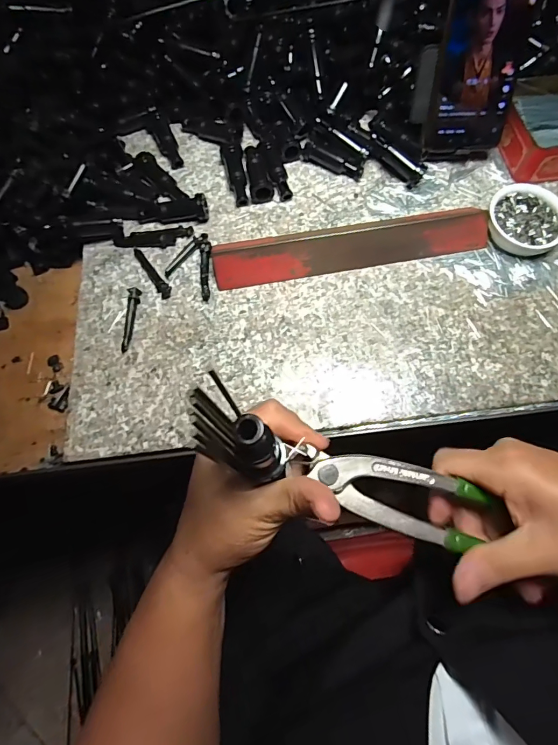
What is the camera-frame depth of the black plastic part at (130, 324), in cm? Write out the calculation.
Edge pixels: (135, 287), (127, 351)
Real span across the line of sight: about 5.5 cm
Span in pixels = sqrt((135 - 127)^2 + (351 - 287)^2) = 64 px
Focal length: about 430 px
Depth = focal length * real span / span in pixels = 430 * 5.5 / 64 = 37.0 cm
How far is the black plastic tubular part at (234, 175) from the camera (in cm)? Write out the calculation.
Edge pixels: (230, 144), (239, 207)
Real span across the line of sight: about 6.5 cm
Span in pixels = sqrt((239 - 230)^2 + (207 - 144)^2) = 64 px
Depth = focal length * real span / span in pixels = 430 * 6.5 / 64 = 43.7 cm
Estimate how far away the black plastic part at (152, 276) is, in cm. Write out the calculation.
Edge pixels: (133, 248), (170, 297)
Real span across the line of sight: about 5.6 cm
Span in pixels = sqrt((170 - 133)^2 + (297 - 248)^2) = 61 px
Depth = focal length * real span / span in pixels = 430 * 5.6 / 61 = 39.5 cm
